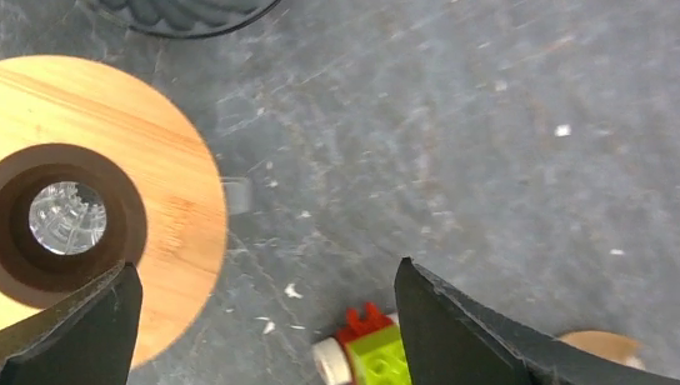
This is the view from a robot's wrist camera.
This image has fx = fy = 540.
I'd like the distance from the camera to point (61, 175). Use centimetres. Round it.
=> 19cm.
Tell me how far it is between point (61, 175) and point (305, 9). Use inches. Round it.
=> 7in.
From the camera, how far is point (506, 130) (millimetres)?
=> 354mm.
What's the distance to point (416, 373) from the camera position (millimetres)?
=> 134mm.
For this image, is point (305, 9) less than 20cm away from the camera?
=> No.
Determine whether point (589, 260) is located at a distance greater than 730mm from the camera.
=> No.
